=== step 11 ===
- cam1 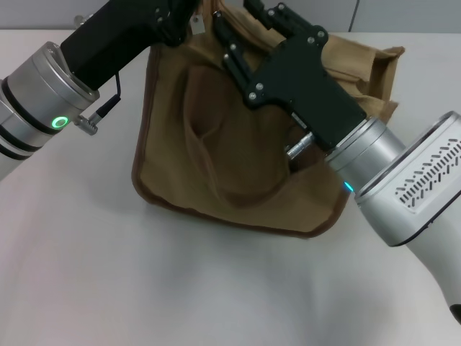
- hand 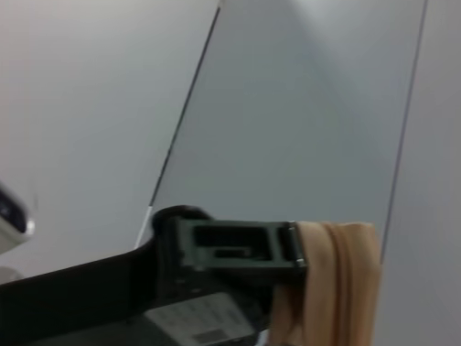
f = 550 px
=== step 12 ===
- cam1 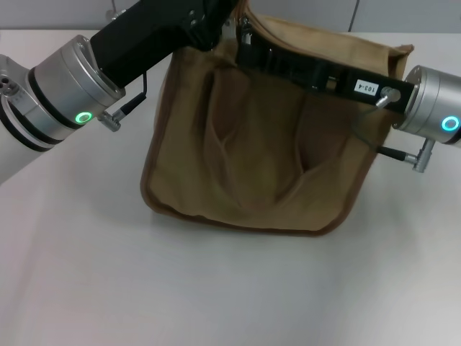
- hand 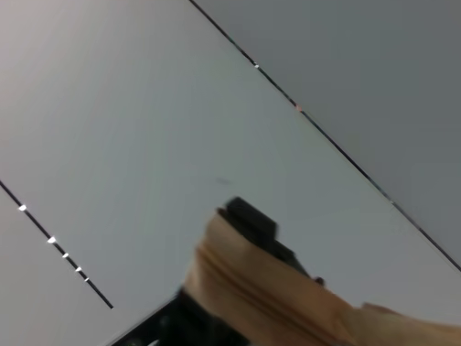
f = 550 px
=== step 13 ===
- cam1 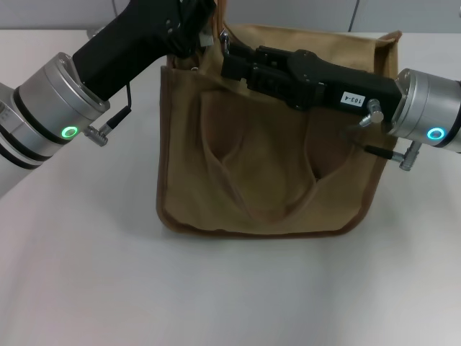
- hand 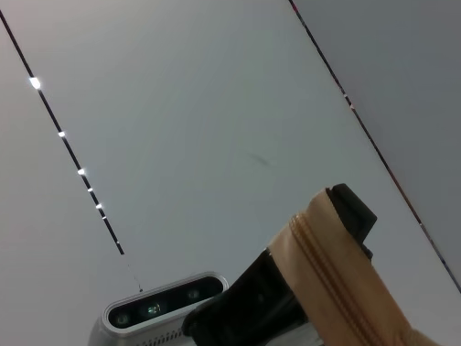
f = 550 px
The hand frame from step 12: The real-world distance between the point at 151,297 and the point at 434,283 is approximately 437 millimeters.
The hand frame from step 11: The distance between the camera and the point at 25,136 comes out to 783 millimeters.
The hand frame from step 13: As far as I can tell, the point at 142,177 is 841 millimeters from the camera.
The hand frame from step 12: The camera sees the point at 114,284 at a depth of 820 millimeters.
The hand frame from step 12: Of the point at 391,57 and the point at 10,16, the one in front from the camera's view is the point at 391,57.
